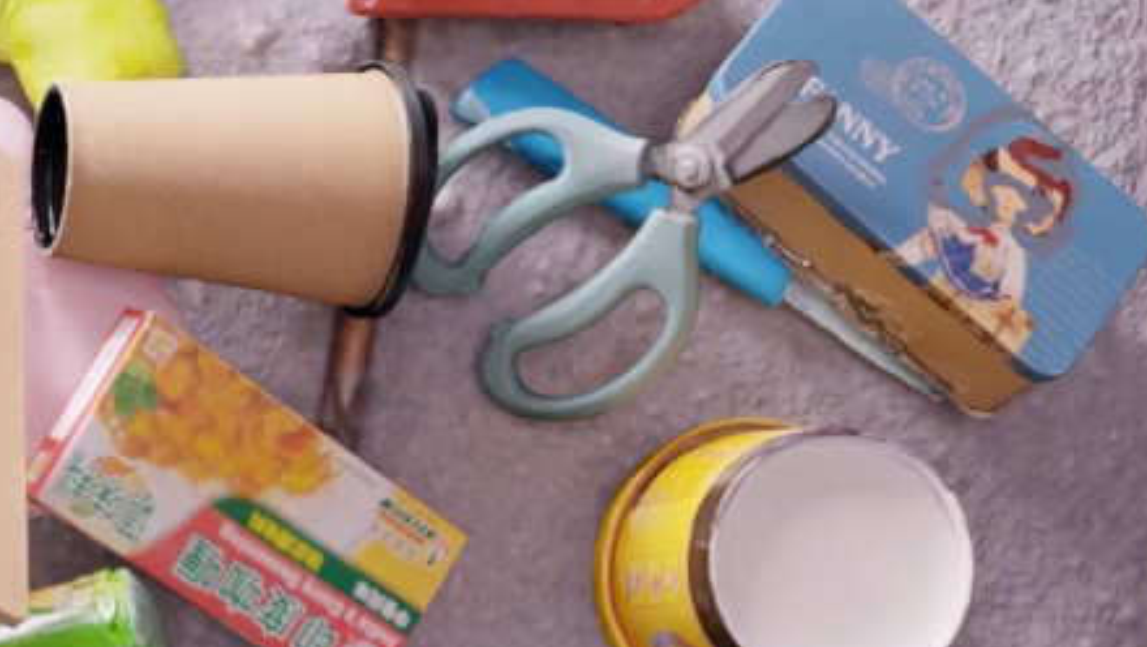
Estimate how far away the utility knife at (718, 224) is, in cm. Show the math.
Edges: (453, 97), (940, 393)
Real span parallel to the image plane: about 21.7 cm
Span in pixels = sqrt((940 - 453)^2 + (393 - 97)^2) = 570 px
Focal length: about 2390 px
Depth = focal length * real span / span in pixels = 2390 * 21.7 / 570 = 91.0 cm
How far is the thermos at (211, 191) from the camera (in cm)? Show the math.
Edges: (35, 122), (434, 196)
Real span parallel to the image plane: about 14.4 cm
Span in pixels = sqrt((434 - 35)^2 + (196 - 122)^2) = 406 px
Depth = focal length * real span / span in pixels = 2390 * 14.4 / 406 = 84.8 cm
